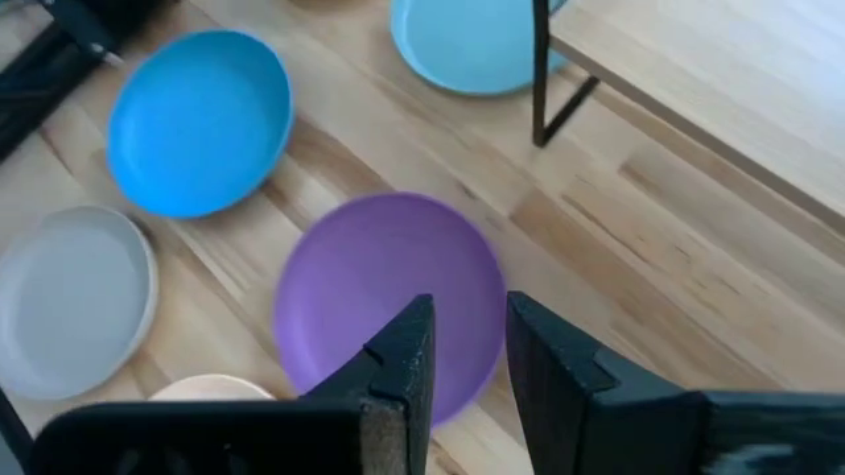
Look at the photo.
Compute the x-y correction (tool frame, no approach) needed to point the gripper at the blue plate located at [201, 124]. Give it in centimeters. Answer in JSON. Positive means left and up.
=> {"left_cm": 25.0, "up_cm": 1.2}
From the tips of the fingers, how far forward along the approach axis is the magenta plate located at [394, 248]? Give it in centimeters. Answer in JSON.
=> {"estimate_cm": 25.5}
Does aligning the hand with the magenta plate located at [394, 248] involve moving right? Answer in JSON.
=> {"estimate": false}
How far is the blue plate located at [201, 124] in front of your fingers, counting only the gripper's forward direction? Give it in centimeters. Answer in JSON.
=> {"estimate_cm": 35.9}
